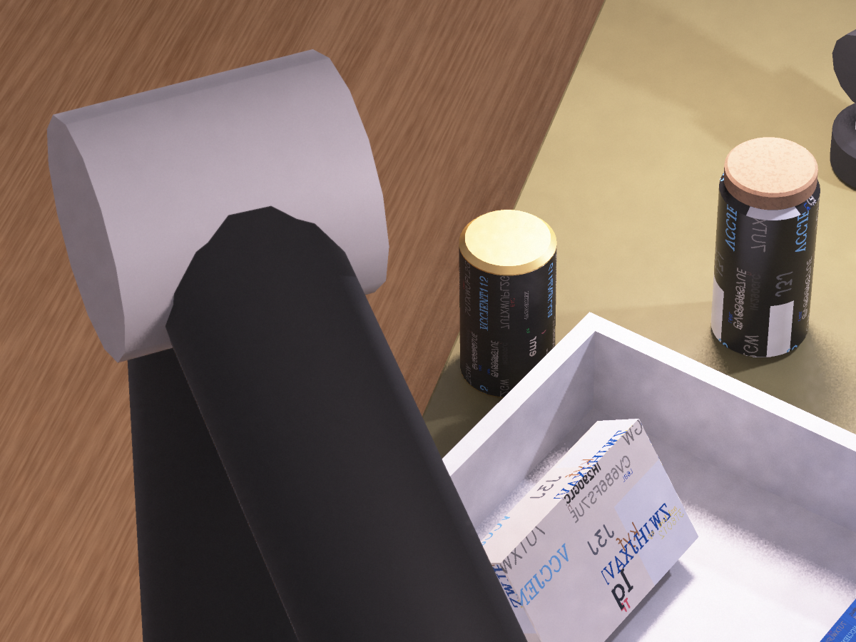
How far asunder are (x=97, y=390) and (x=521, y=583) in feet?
4.527

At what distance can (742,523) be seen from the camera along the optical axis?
2179mm

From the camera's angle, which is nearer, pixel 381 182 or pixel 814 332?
pixel 814 332

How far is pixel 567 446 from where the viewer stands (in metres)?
2.235

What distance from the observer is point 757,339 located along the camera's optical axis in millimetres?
2283

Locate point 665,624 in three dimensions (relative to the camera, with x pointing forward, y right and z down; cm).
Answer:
(211.3, 15.2, 19.5)

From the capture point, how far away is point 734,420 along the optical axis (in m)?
2.180

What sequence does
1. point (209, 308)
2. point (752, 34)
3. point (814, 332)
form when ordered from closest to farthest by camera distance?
point (209, 308)
point (814, 332)
point (752, 34)

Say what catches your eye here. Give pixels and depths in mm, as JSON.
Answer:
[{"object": "can", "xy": [506, 298], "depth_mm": 2207}, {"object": "jar", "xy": [765, 247], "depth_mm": 2225}]

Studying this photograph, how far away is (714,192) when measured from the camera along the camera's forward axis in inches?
95.85

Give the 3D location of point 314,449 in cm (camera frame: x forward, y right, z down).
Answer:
(119.1, -4.1, 4.7)

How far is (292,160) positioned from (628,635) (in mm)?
915

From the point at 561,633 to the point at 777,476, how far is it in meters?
0.221

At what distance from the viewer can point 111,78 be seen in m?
3.730

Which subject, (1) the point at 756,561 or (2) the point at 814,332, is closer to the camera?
(1) the point at 756,561

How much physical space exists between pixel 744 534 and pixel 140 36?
1.765m

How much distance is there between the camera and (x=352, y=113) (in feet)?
4.135

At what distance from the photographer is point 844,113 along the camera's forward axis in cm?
244.6
